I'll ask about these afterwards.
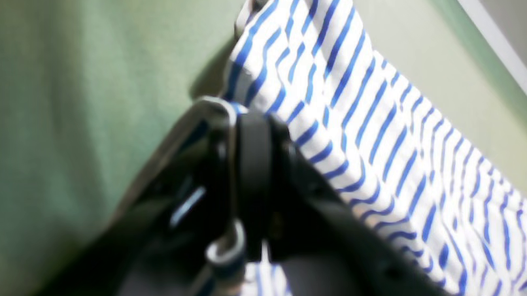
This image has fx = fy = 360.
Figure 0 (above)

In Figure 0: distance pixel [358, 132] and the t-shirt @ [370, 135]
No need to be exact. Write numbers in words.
Fourteen millimetres
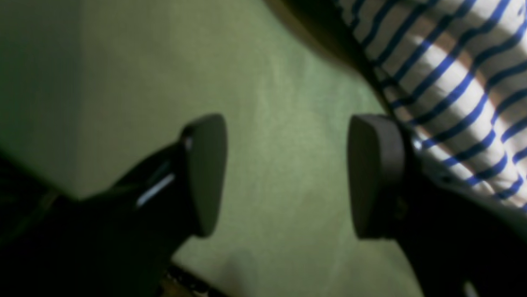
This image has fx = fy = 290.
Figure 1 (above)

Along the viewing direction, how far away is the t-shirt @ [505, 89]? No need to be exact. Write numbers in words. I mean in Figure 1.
One hundred ninety-nine millimetres
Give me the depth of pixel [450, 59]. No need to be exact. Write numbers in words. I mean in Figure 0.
Four hundred forty-six millimetres
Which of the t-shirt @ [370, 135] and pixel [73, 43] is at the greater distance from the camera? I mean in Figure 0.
The t-shirt @ [370, 135]
